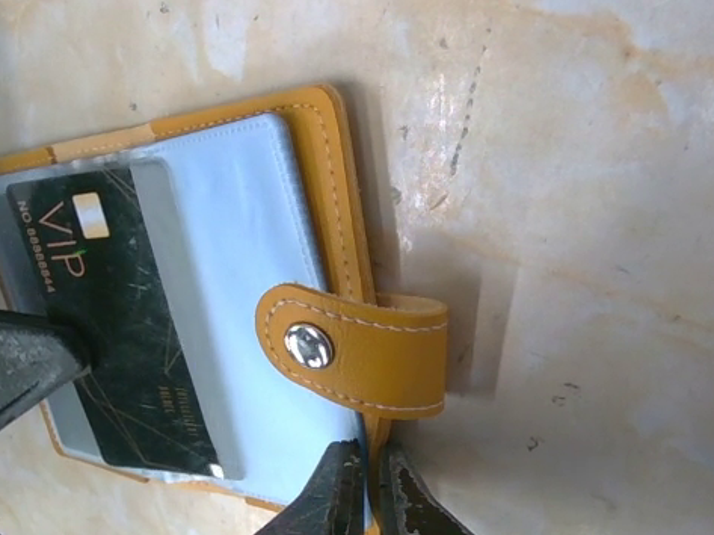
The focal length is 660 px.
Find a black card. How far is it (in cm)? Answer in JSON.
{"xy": [80, 219], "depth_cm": 16.6}
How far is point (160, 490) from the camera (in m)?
0.22
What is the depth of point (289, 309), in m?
0.13
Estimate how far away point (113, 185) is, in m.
0.15
